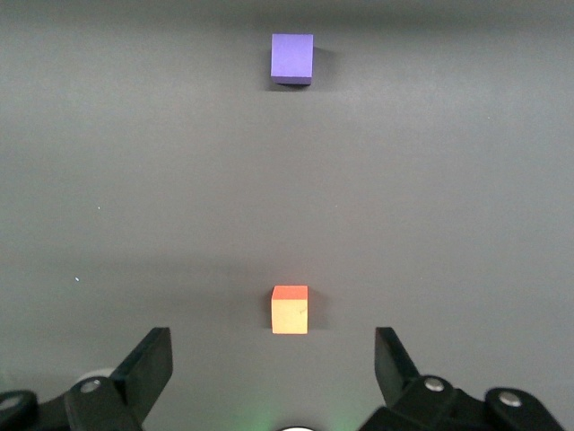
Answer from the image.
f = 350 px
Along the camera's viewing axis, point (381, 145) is 58.8 centimetres out.
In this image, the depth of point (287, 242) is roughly 62.7 centimetres.
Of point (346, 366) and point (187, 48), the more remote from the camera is point (346, 366).
